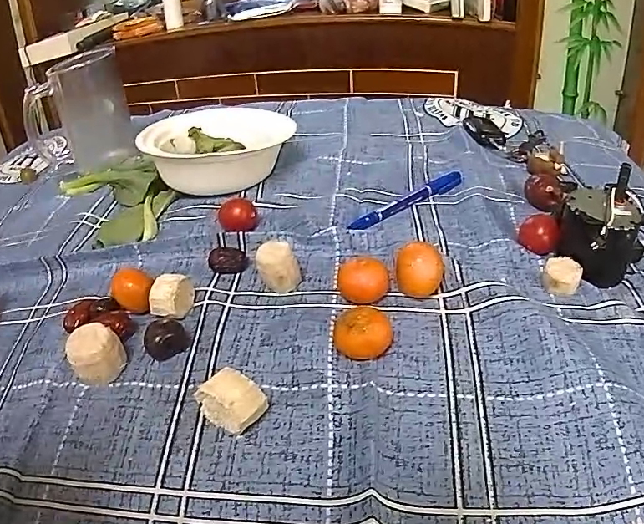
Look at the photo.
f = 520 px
The surface at [622, 270] vs the surface at [258, 481]: is the first one nearer the camera? (Y/N)
N.
Which one is deeper in the image, the surface at [374, 460] or the surface at [314, 343]?
Comparing how far the surface at [314, 343] and the surface at [374, 460] are from the camera, the farther is the surface at [314, 343].
What is the depth value of the surface at [495, 109]?
Seen from the camera, the surface at [495, 109] lies at a depth of 65.1 cm.
Is the surface at [226, 176] nearer to the camera than the surface at [372, 424], or the other way round?
The surface at [372, 424] and the surface at [226, 176] differ in depth, and the closer of them is the surface at [372, 424].
Measure how far the surface at [314, 343] and the surface at [258, 481] are from each other.
The distance from the surface at [314, 343] to the surface at [258, 481] is 9.6 cm.
Any idea how far the surface at [226, 176] is from the surface at [372, 424]?
The surface at [226, 176] and the surface at [372, 424] are 28.3 cm apart.
